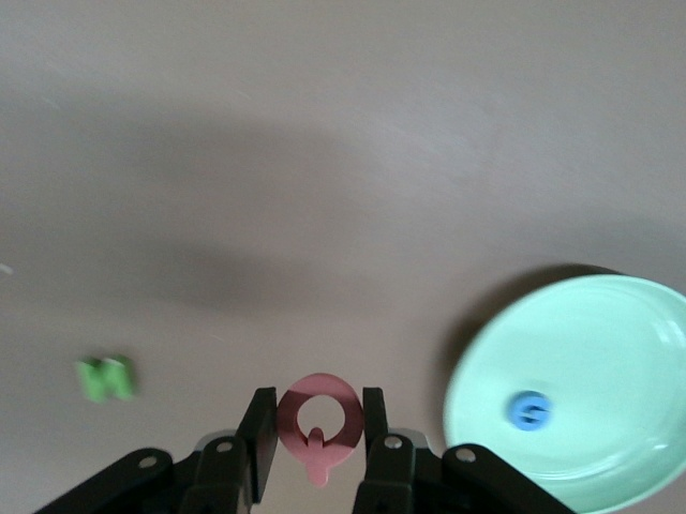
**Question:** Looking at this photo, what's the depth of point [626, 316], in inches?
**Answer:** Roughly 11.8 in from the viewpoint.

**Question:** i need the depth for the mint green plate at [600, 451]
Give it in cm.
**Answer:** Roughly 32.7 cm.

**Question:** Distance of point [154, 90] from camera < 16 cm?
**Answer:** no

